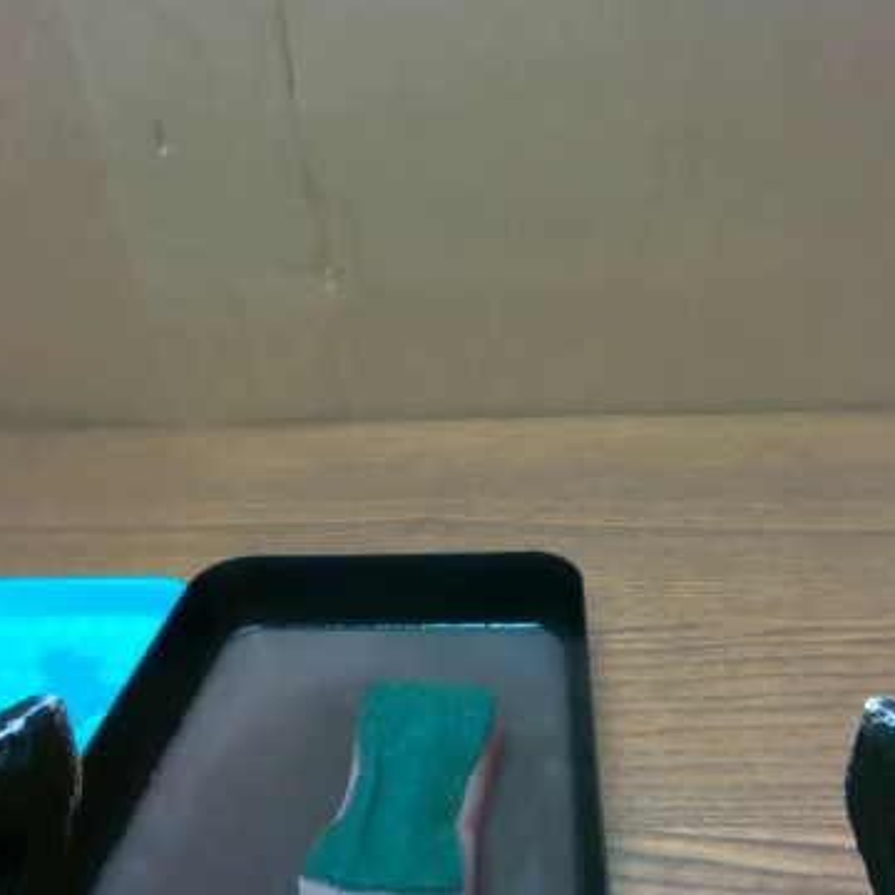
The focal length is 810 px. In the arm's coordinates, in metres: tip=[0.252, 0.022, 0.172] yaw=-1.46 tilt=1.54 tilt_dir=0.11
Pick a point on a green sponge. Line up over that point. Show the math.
Green sponge: pixel (391, 849)
Where the gripper would land: below the picture
Error right in the picture ~ -0.033 m
Error up in the picture ~ 0.107 m
Picture right, in the arm's axes = (cos(yaw), sin(yaw)) = (cos(-1.46), sin(-1.46)) = (0.111, -0.994)
Picture up, in the arm's axes = (-sin(yaw), cos(yaw)) = (0.994, 0.111)
Move = error right * picture right + error up * picture up = -0.033 * (0.111, -0.994) + 0.107 * (0.994, 0.111) = (0.103, 0.045) m
New position = tip + move = (0.252, 0.022) + (0.103, 0.045) = (0.355, 0.067) m
Length of the move = sqrt(0.103**2 + 0.045**2) = 0.112 m
Lined up before moving (within 0.02 m)? 0.112 >= 0.02, so no
